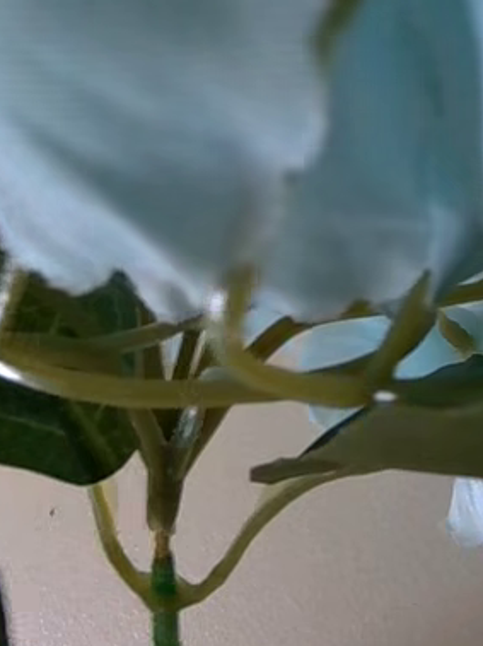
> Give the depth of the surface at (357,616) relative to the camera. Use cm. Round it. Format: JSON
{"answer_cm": 14}
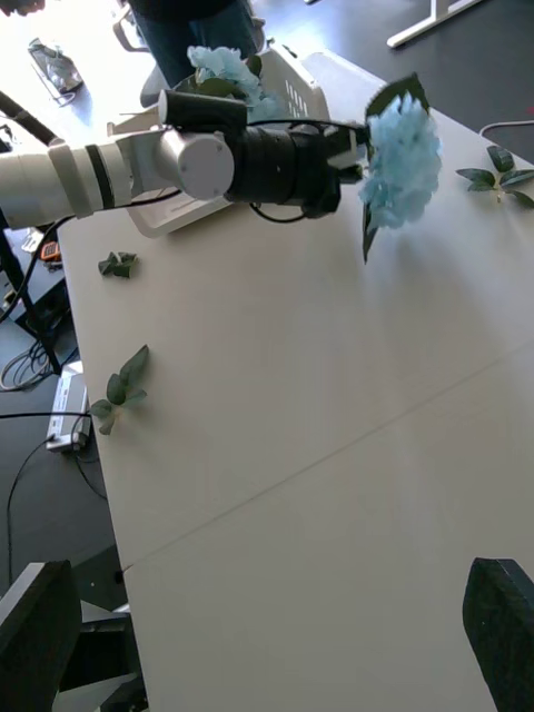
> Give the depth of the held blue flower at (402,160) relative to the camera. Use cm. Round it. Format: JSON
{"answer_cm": 51}
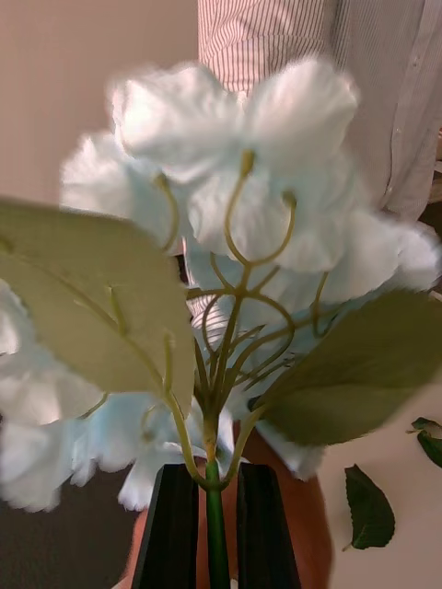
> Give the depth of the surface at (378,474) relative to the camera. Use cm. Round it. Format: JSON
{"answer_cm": 49}
